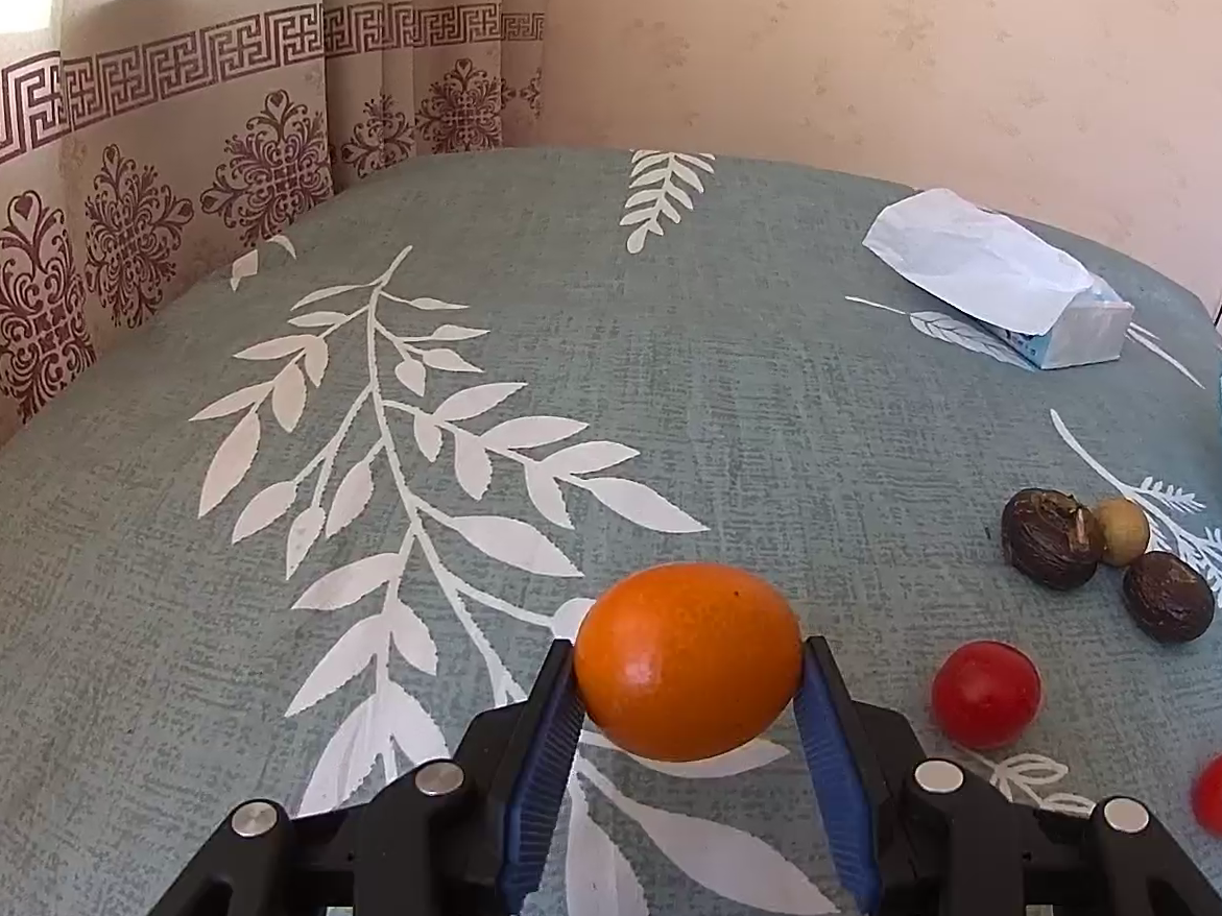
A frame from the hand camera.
If the red tomato near (x=987, y=690) were pushed directly away from the centre of the photo, which way would it move in the image, right or left? Answer: right
Once the image is turned upside down by a half-turn rotation, is the red tomato near (x=987, y=690) on the left or right of the orange fruit near (x=686, y=657)? Answer: left
